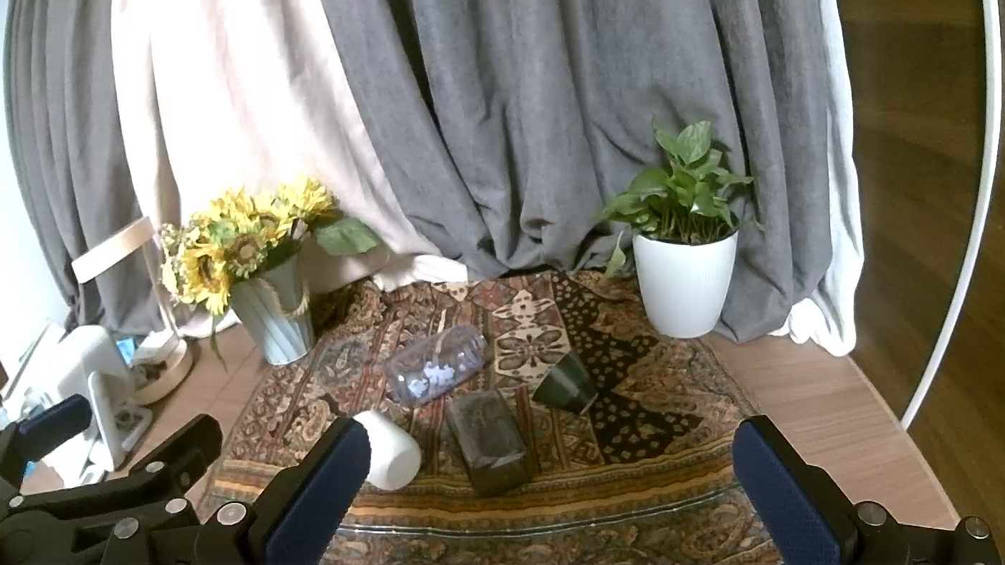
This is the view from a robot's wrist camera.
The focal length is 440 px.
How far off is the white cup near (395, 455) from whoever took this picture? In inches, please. 14.8 in.
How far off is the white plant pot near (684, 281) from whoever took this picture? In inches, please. 20.7 in.
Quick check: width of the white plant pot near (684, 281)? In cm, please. 11.8 cm.
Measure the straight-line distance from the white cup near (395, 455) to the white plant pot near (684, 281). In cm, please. 38.5 cm.
